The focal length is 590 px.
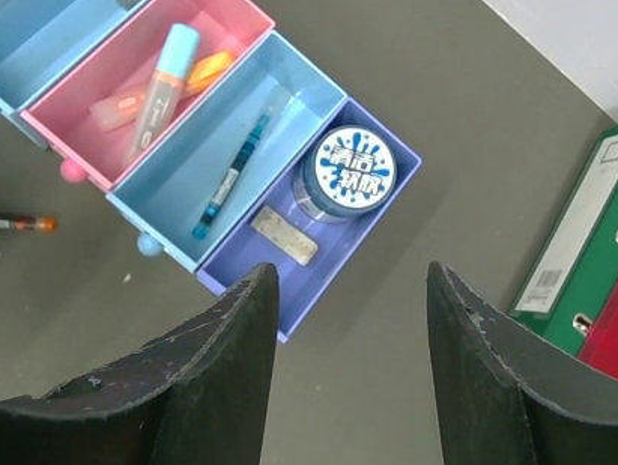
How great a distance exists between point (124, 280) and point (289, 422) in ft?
0.541

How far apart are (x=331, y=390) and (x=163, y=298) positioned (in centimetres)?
14.8

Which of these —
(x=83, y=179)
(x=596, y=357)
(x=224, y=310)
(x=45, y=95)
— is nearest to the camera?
(x=224, y=310)

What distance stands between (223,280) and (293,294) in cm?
5.6

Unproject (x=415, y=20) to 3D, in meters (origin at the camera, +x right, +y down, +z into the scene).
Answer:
(0.099, -0.196, 0.526)

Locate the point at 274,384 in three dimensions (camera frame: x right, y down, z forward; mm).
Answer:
(-26, 116, 466)

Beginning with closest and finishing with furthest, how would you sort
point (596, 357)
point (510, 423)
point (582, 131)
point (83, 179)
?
point (510, 423), point (596, 357), point (83, 179), point (582, 131)

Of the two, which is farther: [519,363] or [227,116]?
[227,116]

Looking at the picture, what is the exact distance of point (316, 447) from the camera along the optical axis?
46.5 centimetres

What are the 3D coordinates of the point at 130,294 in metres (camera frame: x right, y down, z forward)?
(-0.132, 0.045, 0.458)

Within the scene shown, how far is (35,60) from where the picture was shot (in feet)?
1.519

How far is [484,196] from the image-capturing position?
0.516 meters

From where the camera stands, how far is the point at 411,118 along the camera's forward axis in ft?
1.684

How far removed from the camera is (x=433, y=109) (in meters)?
0.518

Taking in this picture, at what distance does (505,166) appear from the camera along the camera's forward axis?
20.60 inches

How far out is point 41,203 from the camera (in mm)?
455

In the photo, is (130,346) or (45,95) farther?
(130,346)

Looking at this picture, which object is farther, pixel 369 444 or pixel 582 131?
pixel 582 131

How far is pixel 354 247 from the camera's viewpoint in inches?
16.47

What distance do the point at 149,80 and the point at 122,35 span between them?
0.198ft

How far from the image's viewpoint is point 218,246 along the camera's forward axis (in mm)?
401

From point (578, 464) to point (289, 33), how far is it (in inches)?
19.54

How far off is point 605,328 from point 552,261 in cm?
6.9
